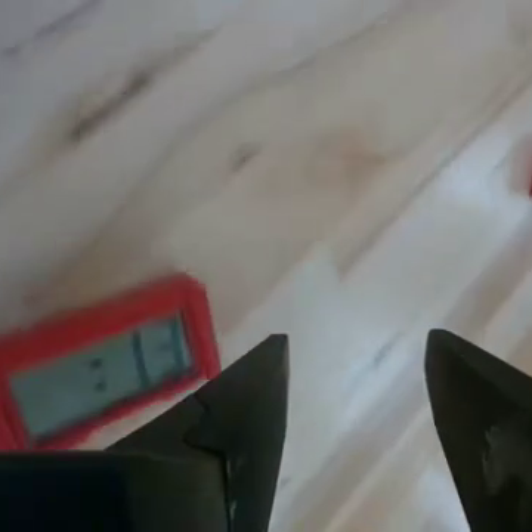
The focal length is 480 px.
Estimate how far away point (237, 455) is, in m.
0.061
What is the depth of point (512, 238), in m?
0.284
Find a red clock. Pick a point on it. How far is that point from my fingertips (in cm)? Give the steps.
Where the fingertips would meet: pixel (364, 354), depth: about 11.0 cm
Red clock: pixel (68, 374), depth: about 12.8 cm
Forward = object depth - fingertip depth = 12.8 - 11.0 = 1.8 cm
Right of the fingertips: about -7.8 cm
Down from the fingertips: about 0.9 cm
Total distance = sqrt(forward^2 + right^2 + down^2) = sqrt(1.8^2 + (-7.8)^2 + 0.9^2) = 8.1 cm
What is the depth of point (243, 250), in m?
0.166
